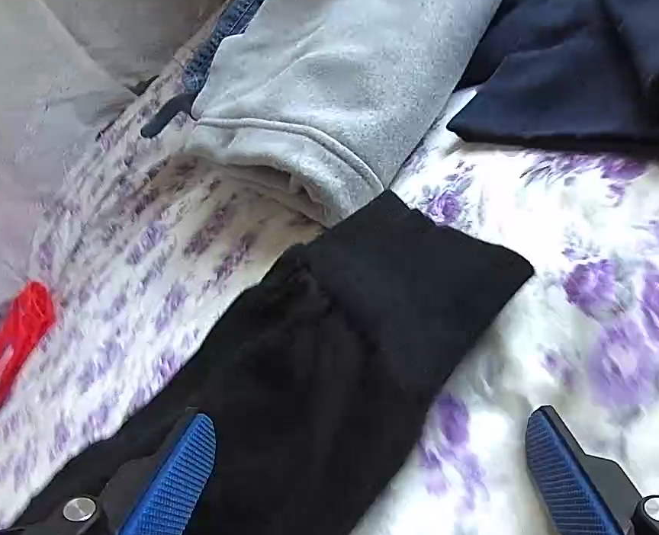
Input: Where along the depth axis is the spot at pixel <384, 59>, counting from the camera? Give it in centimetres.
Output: Its depth is about 25.2 centimetres.
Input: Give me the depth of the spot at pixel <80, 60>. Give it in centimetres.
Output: I'd say 79.6 centimetres.
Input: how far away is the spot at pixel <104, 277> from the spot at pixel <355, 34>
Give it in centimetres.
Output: Estimated: 49.4 centimetres.
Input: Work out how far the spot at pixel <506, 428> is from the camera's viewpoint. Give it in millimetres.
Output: That's 115 millimetres.
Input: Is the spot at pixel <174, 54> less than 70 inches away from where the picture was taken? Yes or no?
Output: yes
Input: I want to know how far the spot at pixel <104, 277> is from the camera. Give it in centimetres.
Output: The spot at pixel <104, 277> sits about 60.6 centimetres away.
